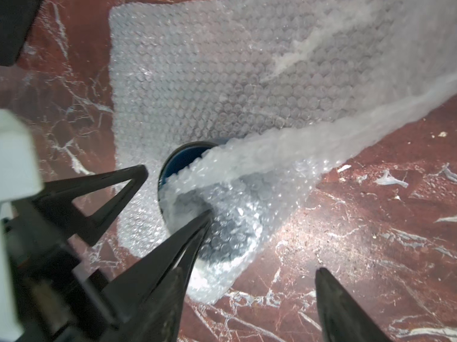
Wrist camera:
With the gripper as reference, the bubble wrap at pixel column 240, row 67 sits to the left.
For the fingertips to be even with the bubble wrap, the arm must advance 168 mm.
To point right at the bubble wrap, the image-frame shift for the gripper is up.
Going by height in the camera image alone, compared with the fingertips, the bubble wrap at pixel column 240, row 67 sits higher.
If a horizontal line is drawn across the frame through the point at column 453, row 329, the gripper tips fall above it.
